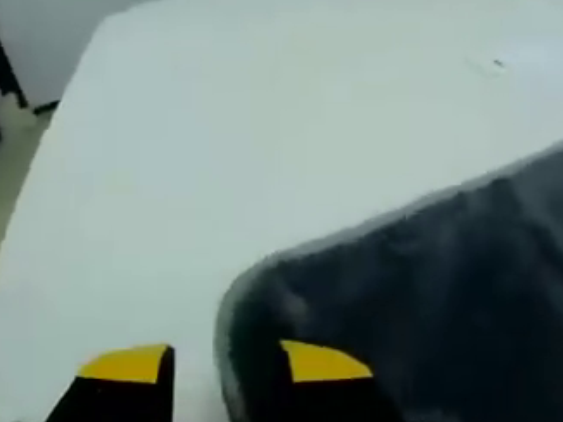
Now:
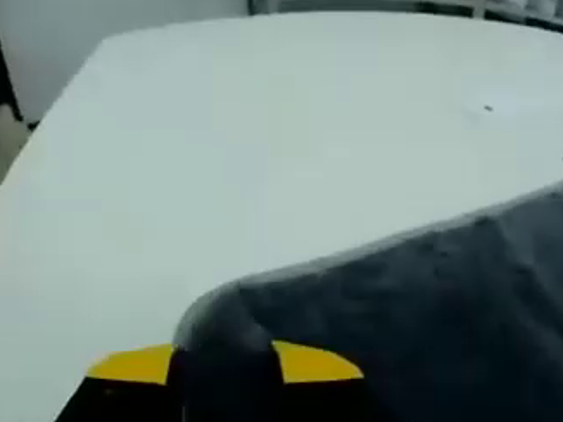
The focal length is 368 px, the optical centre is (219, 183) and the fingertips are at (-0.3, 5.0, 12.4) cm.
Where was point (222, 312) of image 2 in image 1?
[266, 291]
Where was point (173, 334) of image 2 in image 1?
[217, 314]
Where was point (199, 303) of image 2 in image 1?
[239, 280]
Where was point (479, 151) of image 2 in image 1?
[491, 108]
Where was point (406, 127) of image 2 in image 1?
[419, 86]
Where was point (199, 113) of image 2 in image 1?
[213, 86]
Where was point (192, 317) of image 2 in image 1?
[234, 294]
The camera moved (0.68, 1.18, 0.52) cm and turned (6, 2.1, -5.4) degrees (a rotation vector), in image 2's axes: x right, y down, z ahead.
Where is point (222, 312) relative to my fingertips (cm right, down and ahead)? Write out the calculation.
In image 1: (266, 291)
Lens distortion: small
Corrected for the turn = (266, 291) rotated by (-6, -2.1, 5.4) degrees = (241, 337)
Parallax in y = 337 - 312 = 25 px
Pixels from centre = 337 - 183 = 154 px
Depth = (focal length * move down - pixels from centre * move ahead) / parallax = (368 * 1.18 - 154 * 0.52) / 25 = (434.24 - 80.08) / 25 = 354.16 / 25 = 14.2 cm
Right of the camera: about 0.1 cm
Down from the camera: about 5.2 cm
From the fingertips = (right, down, depth) - fingertips = (0.1, 5.2, 14.2) - (-0.3, 5.0, 12.4) = (0.4, 0.2, 1.8) cm
Between the fingers? no
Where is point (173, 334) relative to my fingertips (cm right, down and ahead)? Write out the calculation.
In image 1: (217, 314)
Lens distortion: too large to triangulate
Depth: about 15.5 cm
Right of the camera: about -2.1 cm
Down from the camera: about 6.8 cm
From the fingertips = (right, down, depth) - fingertips = (-2.1, 6.8, 15.5) - (-0.3, 5.0, 12.4) = (-1.8, 1.8, 3.1) cm
Between the fingers? no
